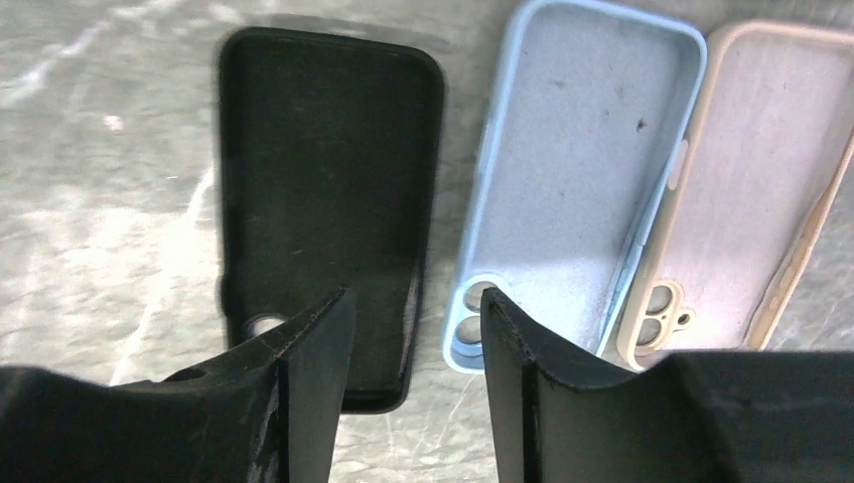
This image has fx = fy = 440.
Relative to where the hand is now, is the case located at 603,62 left or right?
right
How far is the case located at 603,62 from where the picture was taken? Measure in inches.
approx. 6.2 inches
